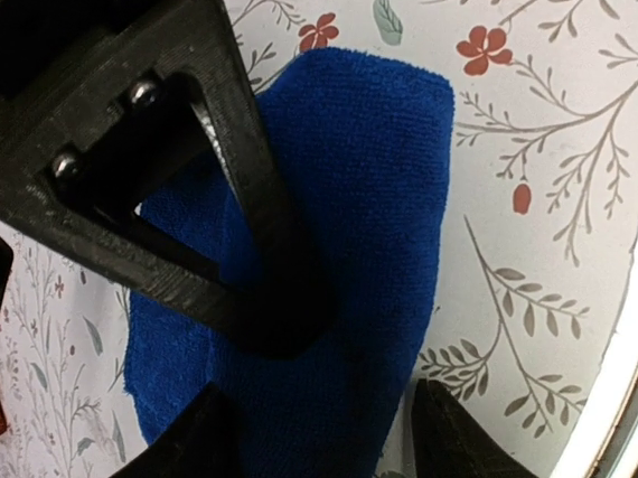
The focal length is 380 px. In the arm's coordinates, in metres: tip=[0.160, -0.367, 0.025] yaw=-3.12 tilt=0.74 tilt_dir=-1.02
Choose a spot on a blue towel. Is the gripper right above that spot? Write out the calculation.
Blue towel: pixel (357, 122)
Spot straight below the gripper: (324, 398)
Gap right in the image ~ 0.018 m
Gap up in the image ~ 0.065 m
Image right, in the arm's axes = (cos(yaw), sin(yaw)) = (cos(-3.12), sin(-3.12)) = (-1.000, -0.022)
Image up, in the arm's axes = (-sin(yaw), cos(yaw)) = (0.022, -1.000)
Move = gap right * image right + gap up * image up = 0.018 * (-1.000, -0.022) + 0.065 * (0.022, -1.000) = (-0.017, -0.065) m
Target = tip + move = (0.160, -0.367) + (-0.017, -0.065) = (0.143, -0.432) m
Length of the move = sqrt((-0.017)**2 + (-0.065)**2) = 0.067 m
Lined up (within 0.02 m)? 0.067 >= 0.02, so no
